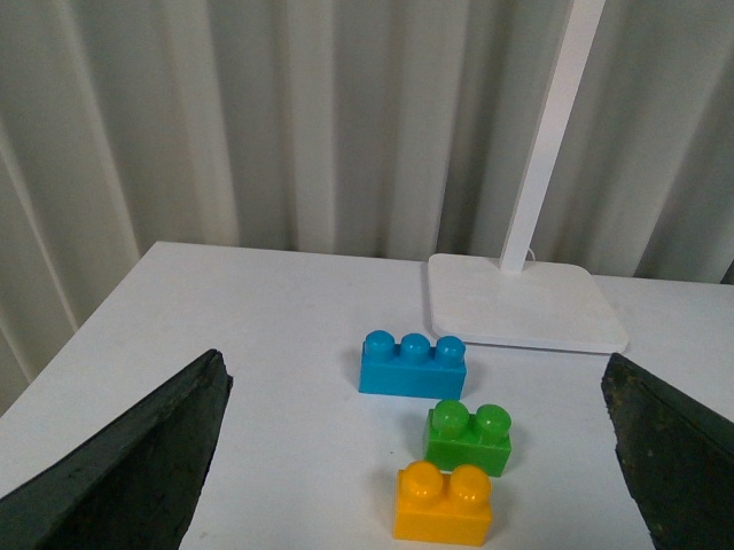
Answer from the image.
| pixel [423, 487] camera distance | 29 centimetres |
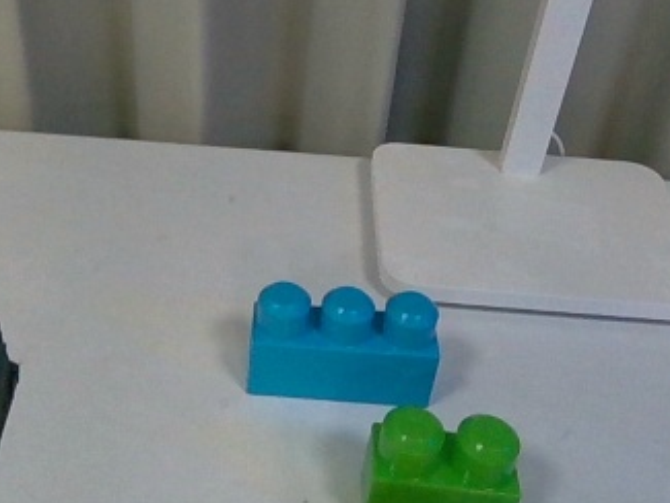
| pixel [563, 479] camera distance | 42 centimetres |
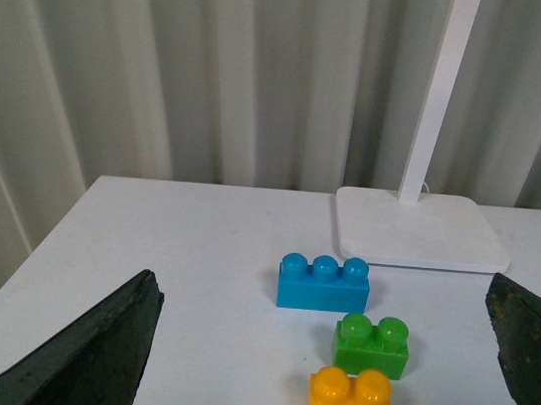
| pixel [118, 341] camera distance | 8 centimetres |
